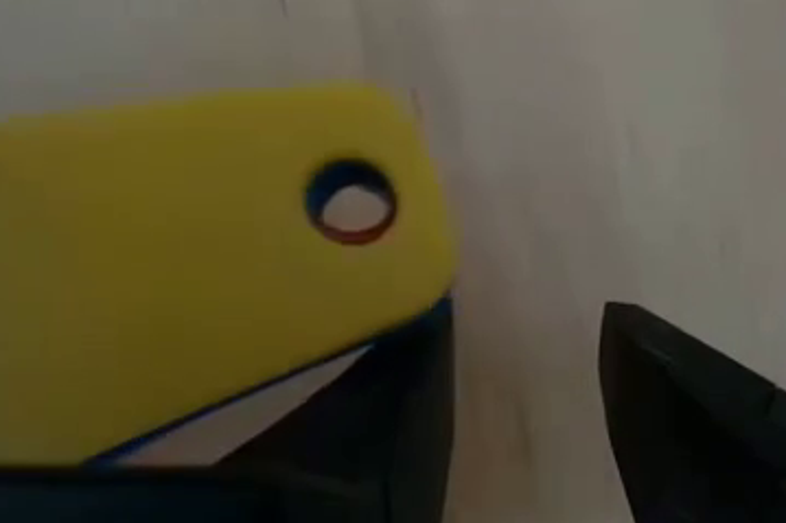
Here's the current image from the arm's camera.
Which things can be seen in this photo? A flat yellow object, dark gripper fingers, a pale surface
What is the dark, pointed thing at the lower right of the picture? A gripper finger
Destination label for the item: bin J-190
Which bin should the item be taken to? Bin J-190
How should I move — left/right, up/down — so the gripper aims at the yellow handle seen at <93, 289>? 40 millimetres left, then 30 millimetres up.
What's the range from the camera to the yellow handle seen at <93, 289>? Approx. 57 millimetres.
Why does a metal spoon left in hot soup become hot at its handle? Metal conducts heat well, so heat travels along the spoon to the handle.
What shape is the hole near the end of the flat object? The hole is round.
